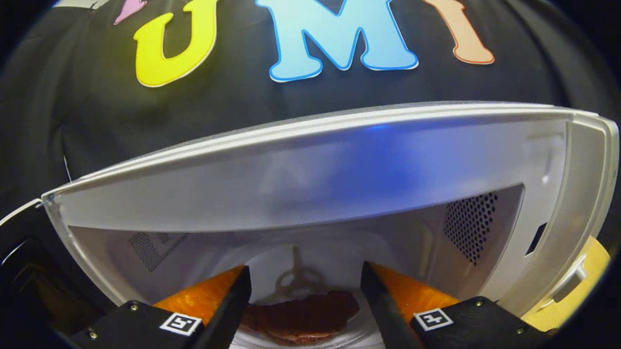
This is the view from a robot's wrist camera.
(1) Estimate depth: the surface at (222, 120). In inches, please. Number only.
Solution: 18.0
(2) How far is the surface at (352, 31) from me, looking through this camera, in inches? Number only.
Solution: 15.6
(3) Estimate how far from the lens the surface at (152, 145) is. In inches, please. Number only.
Solution: 18.3
